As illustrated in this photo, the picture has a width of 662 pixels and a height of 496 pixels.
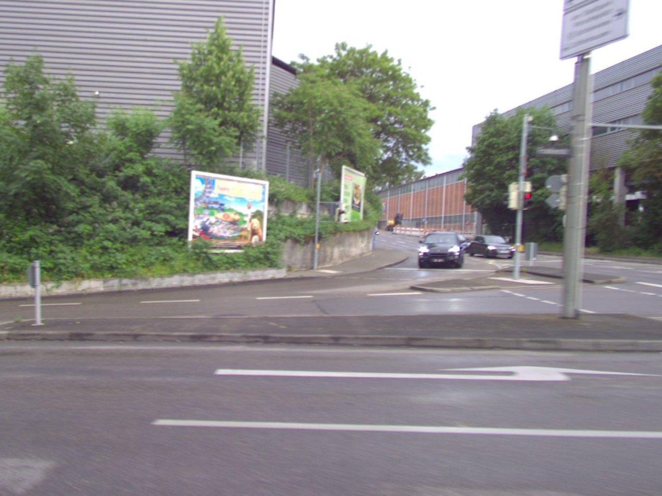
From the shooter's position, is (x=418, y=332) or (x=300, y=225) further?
(x=300, y=225)

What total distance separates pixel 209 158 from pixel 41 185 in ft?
22.6

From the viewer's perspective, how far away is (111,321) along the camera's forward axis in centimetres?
992

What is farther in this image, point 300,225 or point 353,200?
point 353,200

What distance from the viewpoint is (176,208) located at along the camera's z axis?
18665 mm

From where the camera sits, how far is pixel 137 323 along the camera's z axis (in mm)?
8749

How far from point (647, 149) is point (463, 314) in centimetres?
3891

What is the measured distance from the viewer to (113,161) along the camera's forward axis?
19047 mm

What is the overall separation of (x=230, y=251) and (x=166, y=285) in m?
3.53

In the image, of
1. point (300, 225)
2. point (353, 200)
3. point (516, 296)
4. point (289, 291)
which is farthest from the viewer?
point (353, 200)

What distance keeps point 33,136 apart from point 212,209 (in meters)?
6.37

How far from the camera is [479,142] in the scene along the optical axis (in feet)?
204

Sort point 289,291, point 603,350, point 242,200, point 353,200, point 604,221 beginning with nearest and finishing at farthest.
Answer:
point 603,350
point 289,291
point 242,200
point 353,200
point 604,221

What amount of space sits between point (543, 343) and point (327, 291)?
9.63 m

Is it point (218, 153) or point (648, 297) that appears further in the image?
point (218, 153)

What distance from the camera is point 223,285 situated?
1779 cm

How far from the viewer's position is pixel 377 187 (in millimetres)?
41062

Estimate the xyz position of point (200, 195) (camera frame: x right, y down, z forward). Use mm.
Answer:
(-4675, -1838, 18183)

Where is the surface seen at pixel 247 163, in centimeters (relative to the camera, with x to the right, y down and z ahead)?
(-446, -438, 2746)

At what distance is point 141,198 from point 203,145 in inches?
134

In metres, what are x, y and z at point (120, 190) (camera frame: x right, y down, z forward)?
(-8.32, -2.22, 19.70)

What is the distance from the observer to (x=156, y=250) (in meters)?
18.0

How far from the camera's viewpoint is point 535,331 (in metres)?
8.33
